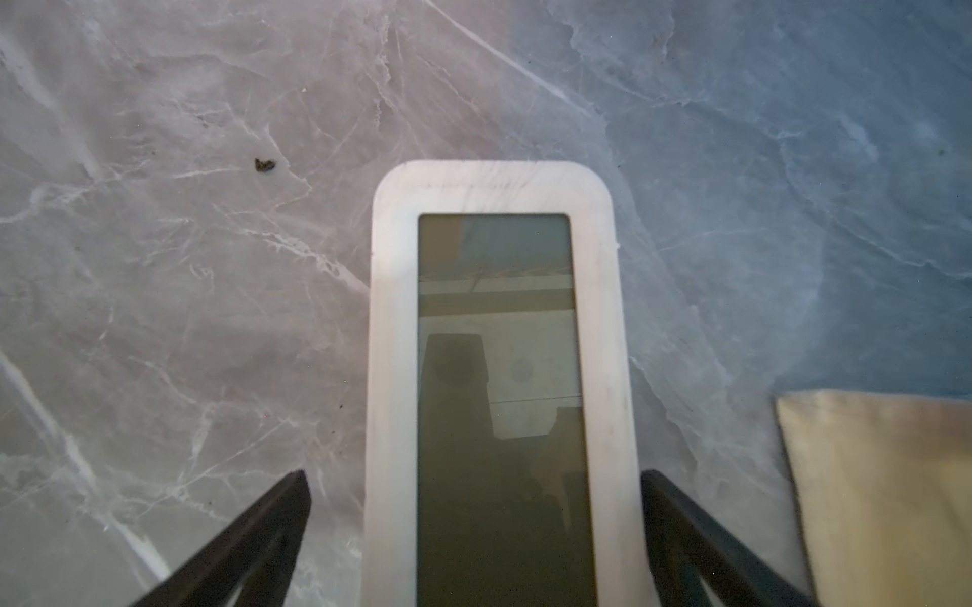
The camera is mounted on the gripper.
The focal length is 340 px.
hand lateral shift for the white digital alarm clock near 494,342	0.5 centimetres right
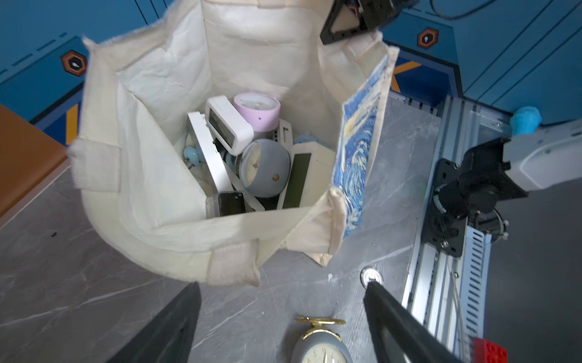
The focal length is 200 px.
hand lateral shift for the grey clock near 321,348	5.0 centimetres right
